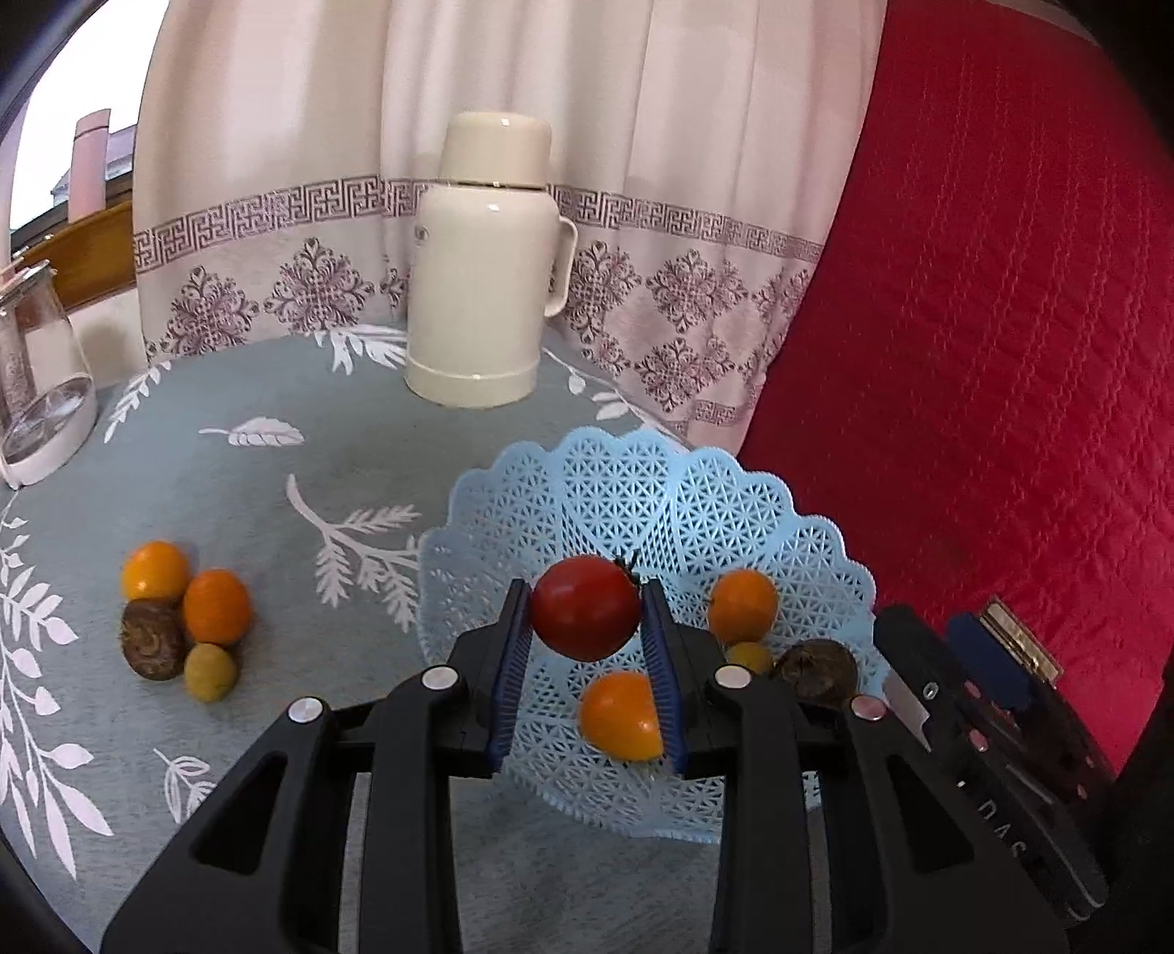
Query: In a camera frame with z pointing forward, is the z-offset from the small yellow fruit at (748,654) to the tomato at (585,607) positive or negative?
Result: negative
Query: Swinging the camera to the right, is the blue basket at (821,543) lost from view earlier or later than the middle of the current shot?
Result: later
